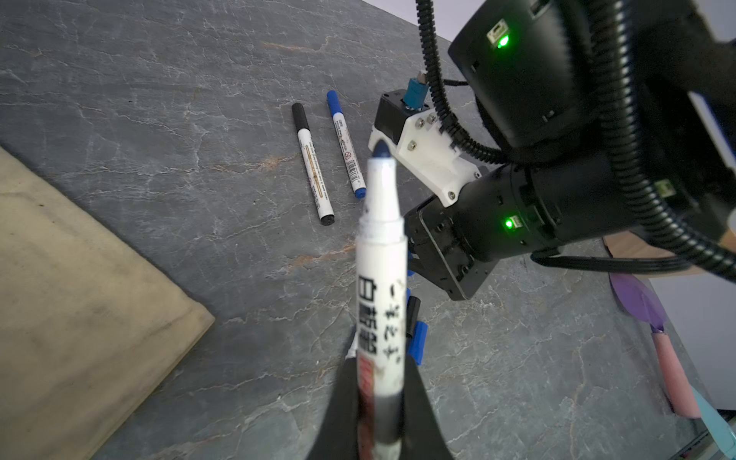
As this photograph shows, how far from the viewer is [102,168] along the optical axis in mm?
198

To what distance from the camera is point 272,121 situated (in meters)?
0.279

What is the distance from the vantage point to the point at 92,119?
0.685 ft

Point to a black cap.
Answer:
[412, 308]

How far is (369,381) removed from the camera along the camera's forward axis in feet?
0.219

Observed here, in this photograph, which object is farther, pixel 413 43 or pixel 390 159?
pixel 413 43

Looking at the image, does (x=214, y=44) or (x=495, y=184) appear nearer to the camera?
(x=495, y=184)

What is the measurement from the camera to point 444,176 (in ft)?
0.610

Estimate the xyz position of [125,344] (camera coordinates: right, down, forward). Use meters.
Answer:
(-0.154, 0.069, 0.161)

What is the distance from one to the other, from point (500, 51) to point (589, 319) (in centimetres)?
41.6

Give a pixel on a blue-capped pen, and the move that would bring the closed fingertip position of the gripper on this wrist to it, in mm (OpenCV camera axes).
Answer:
(345,143), offset (-30, -138, 199)

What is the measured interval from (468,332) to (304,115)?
28.2cm

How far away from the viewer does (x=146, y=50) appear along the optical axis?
25.2cm

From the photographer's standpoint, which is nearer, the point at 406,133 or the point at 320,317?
the point at 406,133

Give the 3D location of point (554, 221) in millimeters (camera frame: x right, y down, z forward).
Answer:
(93, -2, 132)

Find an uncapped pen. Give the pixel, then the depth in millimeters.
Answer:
(380, 247), 61 millimeters

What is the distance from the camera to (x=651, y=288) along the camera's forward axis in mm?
489

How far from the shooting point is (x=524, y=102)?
0.355 feet

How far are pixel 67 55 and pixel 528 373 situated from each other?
20.63 inches

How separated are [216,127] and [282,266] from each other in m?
0.144
